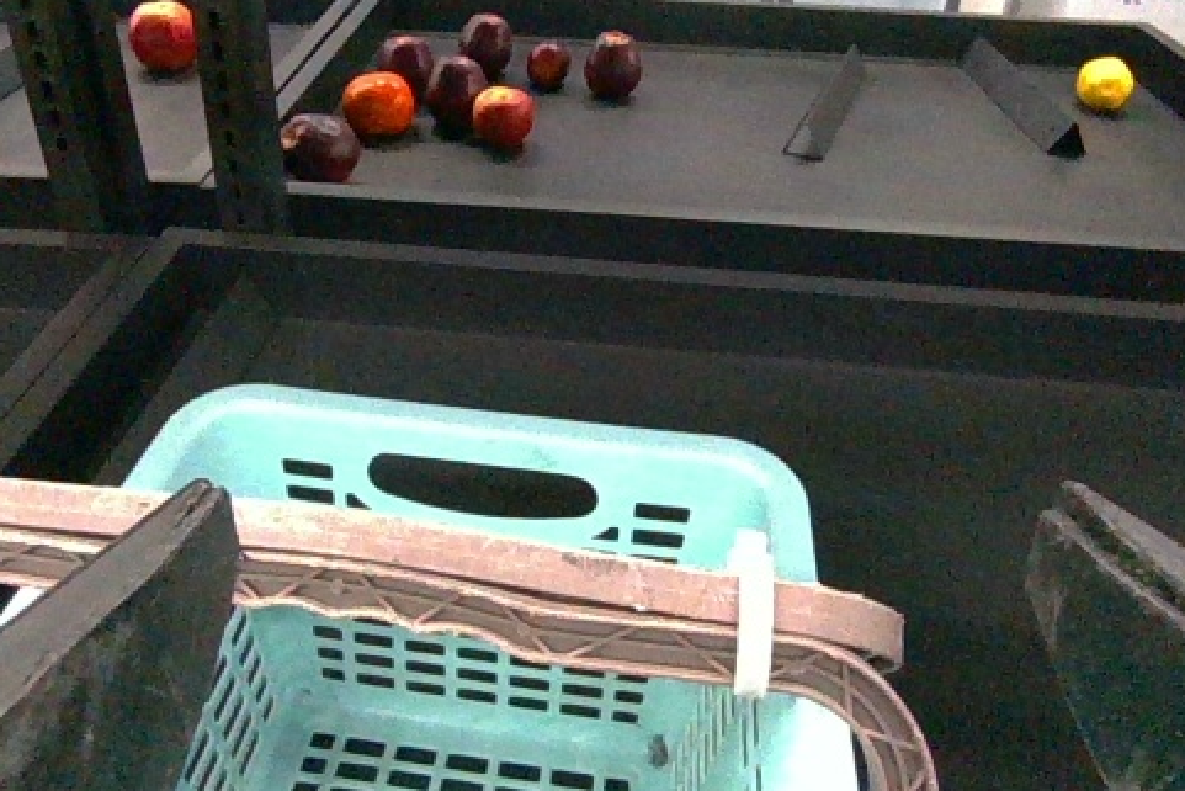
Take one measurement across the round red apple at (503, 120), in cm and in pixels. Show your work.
Actual size ≈ 7.5 cm
Endpoints: (503, 87), (503, 149)
Size in the image = 149 - 87 = 62 px
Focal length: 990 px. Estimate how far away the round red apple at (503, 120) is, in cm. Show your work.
Distance from the camera = focal length · actual size / size in the image = 990 · 7.5 / 62 = 119.8 cm
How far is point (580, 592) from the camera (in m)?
0.234
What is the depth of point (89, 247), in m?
0.850
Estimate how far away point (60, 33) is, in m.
0.770
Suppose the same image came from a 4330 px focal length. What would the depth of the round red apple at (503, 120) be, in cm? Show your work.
Distance from the camera = focal length · actual size / size in the image = 4330 · 7.5 / 62 = 523.8 cm
